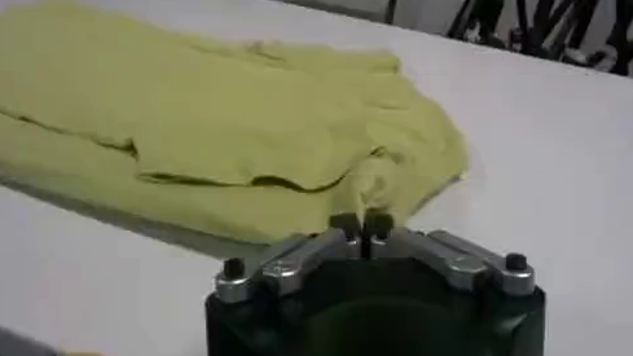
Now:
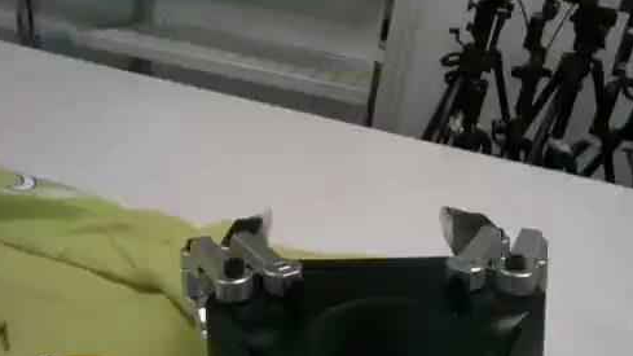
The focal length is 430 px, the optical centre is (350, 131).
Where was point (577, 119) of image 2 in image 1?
[596, 29]
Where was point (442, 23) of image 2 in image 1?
out of view
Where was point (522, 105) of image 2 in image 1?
[540, 14]
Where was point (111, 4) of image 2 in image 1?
out of view
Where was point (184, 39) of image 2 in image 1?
out of view
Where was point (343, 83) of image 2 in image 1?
out of view
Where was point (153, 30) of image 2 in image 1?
out of view
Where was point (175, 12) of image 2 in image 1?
out of view
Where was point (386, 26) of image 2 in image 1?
out of view
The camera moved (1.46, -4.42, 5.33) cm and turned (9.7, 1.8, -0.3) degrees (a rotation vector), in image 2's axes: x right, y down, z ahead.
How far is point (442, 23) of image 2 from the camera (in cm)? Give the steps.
Same point in image 1: out of view, so can't triangulate
Estimated depth ~ 150.4 cm
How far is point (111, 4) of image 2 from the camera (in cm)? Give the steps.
Same point in image 1: out of view, so can't triangulate
Estimated depth ~ 143.5 cm
